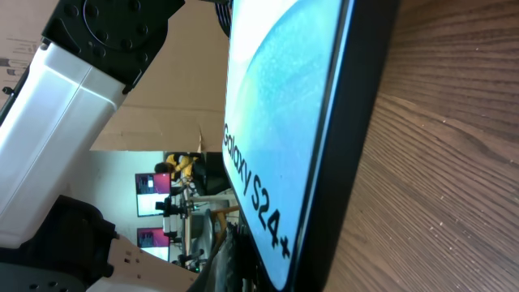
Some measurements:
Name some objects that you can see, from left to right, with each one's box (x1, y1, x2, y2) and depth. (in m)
cardboard box: [0, 0, 229, 152], 0.837 m
computer monitor: [135, 173, 171, 217], 3.309 m

